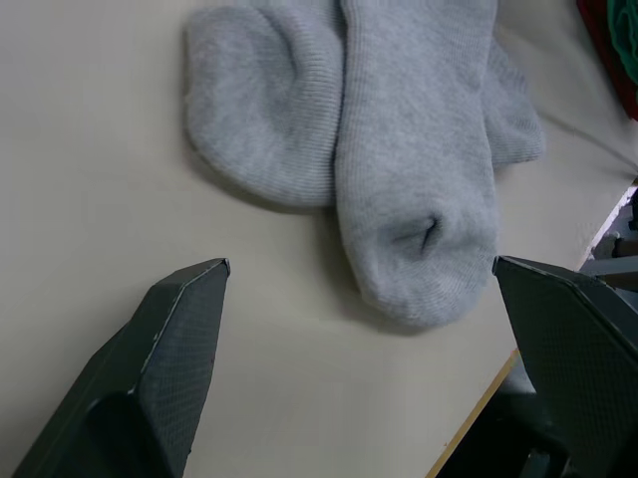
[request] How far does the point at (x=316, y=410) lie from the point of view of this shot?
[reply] Somewhere near 11.3cm.
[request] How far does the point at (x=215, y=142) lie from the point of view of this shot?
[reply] Somewhere near 10.1cm.
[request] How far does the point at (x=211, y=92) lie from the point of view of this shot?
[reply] Somewhere near 10.1cm.
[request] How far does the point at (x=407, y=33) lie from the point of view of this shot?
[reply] Somewhere near 14.1cm.
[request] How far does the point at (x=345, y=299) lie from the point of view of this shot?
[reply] Somewhere near 12.3cm.
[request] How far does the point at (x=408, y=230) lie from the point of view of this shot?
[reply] Somewhere near 12.0cm.
